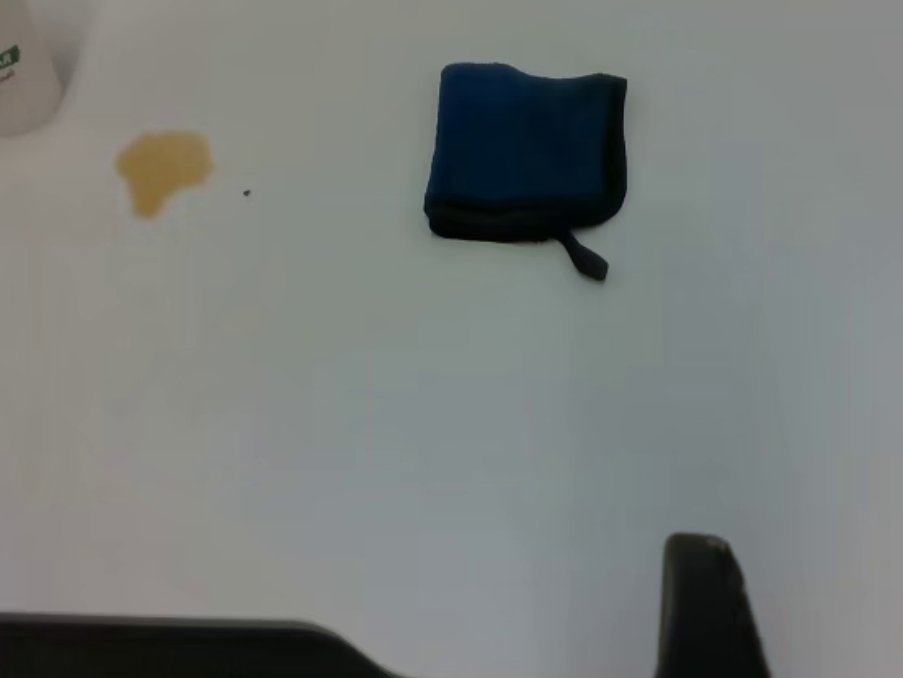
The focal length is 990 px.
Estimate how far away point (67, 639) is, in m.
0.454
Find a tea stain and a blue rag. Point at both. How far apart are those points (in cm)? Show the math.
Tea stain: at (160, 170), depth: about 58.2 cm
Blue rag: at (526, 152), depth: about 56.6 cm
Gap across the image: about 21.3 cm
Depth gap = 58.2 - 56.6 = 1.6 cm
Straight-line distance = sqrt(gap across the image^2 + depth gap^2) = sqrt(21.3^2 + 1.6^2) = 21.4 cm
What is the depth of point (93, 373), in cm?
52.0
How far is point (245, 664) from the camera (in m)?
0.447
